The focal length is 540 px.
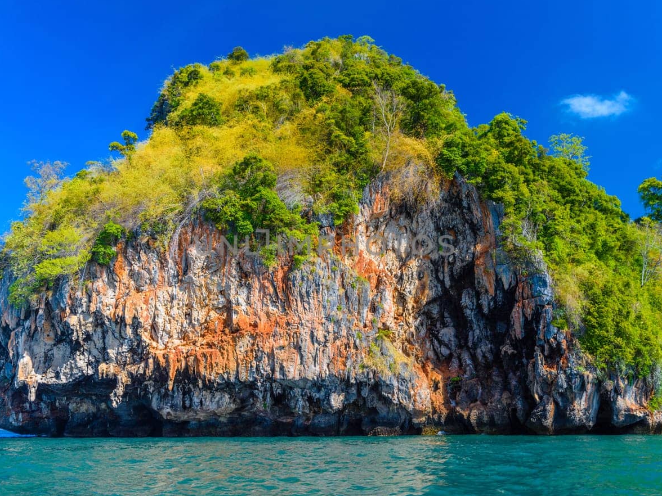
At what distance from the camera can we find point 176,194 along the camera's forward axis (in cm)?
3035

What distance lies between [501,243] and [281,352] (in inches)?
510

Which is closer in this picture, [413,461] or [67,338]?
[413,461]

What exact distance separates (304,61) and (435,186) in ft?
57.2

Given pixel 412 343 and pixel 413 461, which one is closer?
pixel 413 461

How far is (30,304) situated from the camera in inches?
1175

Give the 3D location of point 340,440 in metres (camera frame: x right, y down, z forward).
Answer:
(0.43, 8.70, 24.54)

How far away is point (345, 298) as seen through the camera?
2880cm

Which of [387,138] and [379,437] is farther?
[387,138]

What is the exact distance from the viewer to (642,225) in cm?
4105

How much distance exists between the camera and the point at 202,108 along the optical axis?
35.3m

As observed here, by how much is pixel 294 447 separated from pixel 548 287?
14.8m

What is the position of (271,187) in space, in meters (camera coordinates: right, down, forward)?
(-3.26, -3.29, 29.17)

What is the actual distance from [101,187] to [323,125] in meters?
13.7

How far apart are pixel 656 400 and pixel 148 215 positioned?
27.6 meters

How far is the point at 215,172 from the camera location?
101ft

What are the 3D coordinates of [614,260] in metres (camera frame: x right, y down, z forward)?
(16.53, 0.69, 31.76)

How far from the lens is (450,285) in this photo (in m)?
31.2

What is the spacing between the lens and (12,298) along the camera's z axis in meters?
29.7

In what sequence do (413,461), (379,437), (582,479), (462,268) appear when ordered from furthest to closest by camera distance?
(462,268), (379,437), (413,461), (582,479)

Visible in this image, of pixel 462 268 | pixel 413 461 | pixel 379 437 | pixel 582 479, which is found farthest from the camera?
pixel 462 268

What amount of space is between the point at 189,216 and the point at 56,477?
681 inches

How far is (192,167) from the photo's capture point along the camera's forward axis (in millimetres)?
31589
